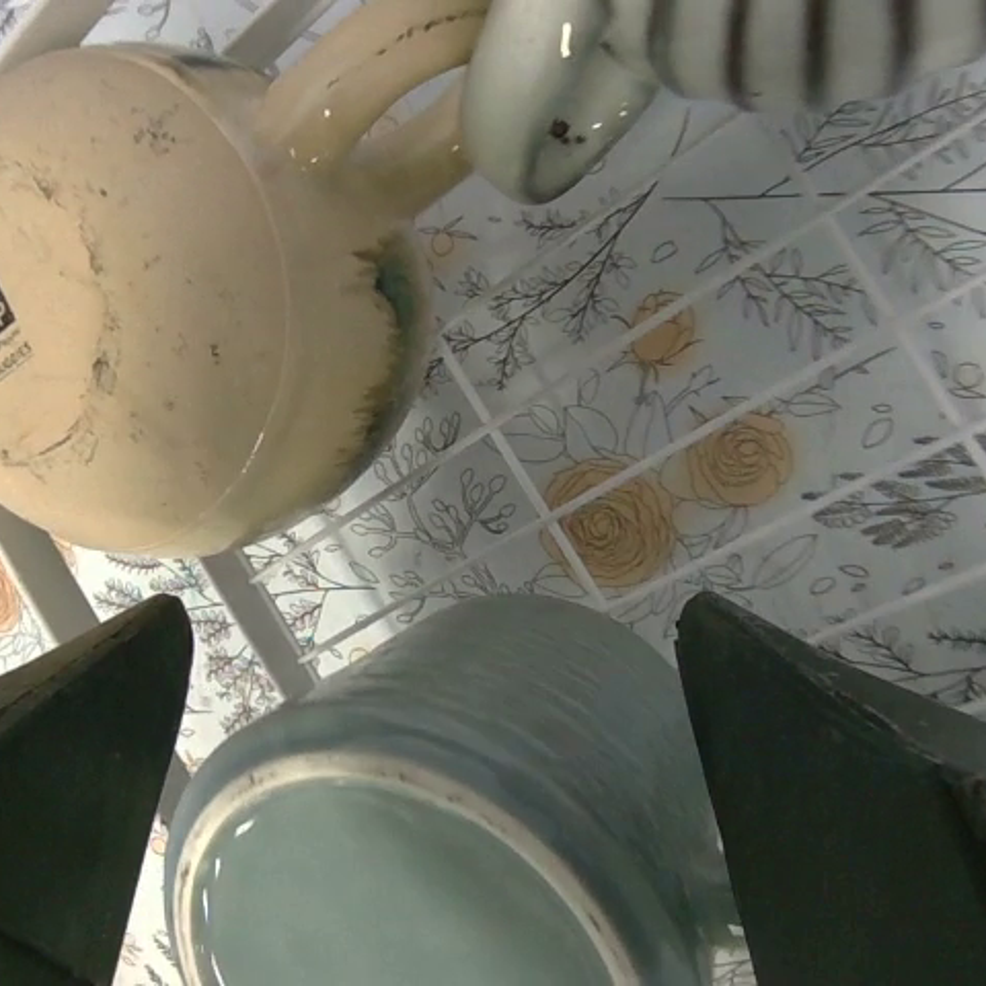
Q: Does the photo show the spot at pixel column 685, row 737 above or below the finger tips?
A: below
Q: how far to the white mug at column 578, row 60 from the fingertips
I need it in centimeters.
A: 9 cm
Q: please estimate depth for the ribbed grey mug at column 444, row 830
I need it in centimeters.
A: 14 cm
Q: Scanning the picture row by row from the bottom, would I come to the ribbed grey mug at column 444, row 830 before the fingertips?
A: yes
